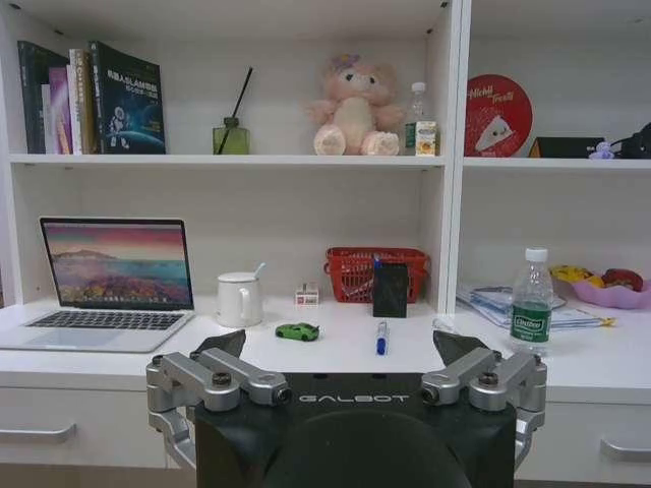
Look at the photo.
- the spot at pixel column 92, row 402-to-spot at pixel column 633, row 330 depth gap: 18.7 cm
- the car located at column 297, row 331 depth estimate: 66.8 cm
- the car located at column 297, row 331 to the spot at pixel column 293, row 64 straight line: 67.3 cm
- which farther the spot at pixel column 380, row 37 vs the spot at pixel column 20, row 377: The spot at pixel column 380, row 37
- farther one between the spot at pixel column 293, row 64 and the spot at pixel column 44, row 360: The spot at pixel column 293, row 64
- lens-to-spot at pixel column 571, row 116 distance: 96.4 cm
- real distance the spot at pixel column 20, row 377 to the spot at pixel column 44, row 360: 3.9 cm
